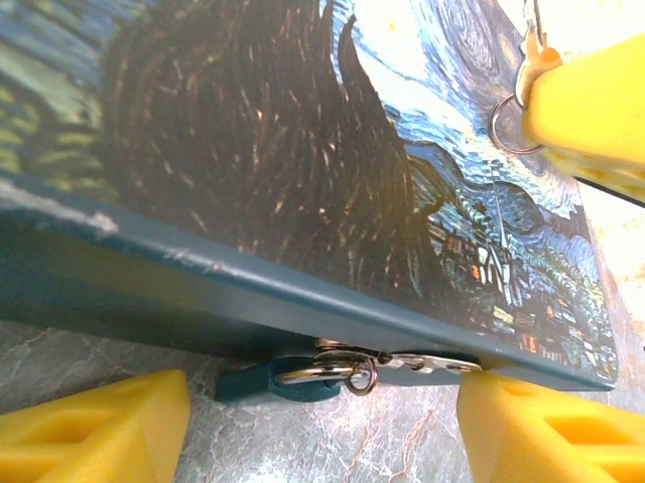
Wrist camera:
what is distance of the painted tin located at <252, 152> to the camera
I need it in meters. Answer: 0.049
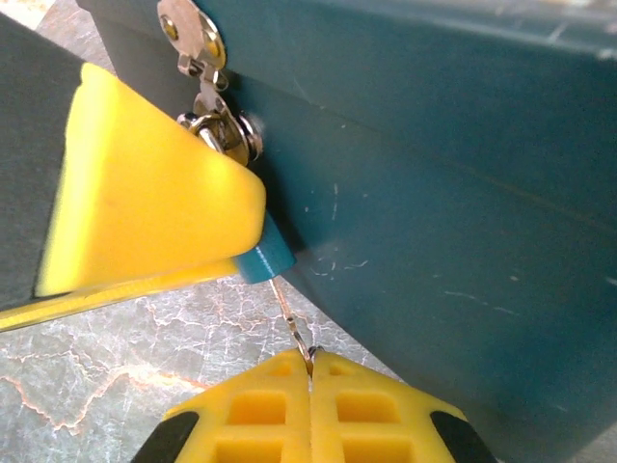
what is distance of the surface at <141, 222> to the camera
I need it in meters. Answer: 0.057
